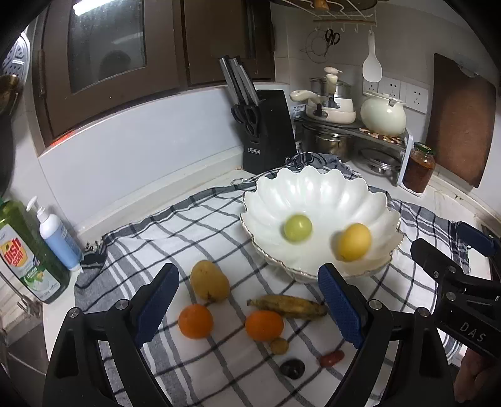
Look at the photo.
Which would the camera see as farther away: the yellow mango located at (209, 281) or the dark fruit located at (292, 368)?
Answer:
the yellow mango
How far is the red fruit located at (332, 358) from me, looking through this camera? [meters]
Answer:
0.161 m
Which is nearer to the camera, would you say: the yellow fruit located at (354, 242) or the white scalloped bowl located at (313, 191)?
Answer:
the yellow fruit
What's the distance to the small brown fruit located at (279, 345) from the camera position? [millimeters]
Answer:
185 mm
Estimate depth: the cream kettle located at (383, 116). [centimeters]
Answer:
40.9 cm
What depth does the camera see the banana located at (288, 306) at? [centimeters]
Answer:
22.0 cm
